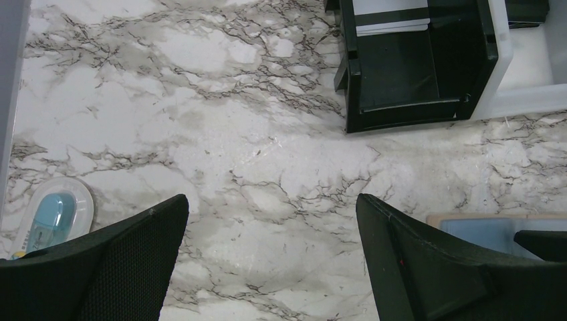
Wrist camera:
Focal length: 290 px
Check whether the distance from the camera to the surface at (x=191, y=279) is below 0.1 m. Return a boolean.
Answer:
false
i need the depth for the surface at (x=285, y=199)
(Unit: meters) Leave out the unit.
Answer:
0.305
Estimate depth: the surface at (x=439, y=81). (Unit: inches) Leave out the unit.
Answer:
12.0
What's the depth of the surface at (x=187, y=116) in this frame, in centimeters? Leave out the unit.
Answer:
31.4
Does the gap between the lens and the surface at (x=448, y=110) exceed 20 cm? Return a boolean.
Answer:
true
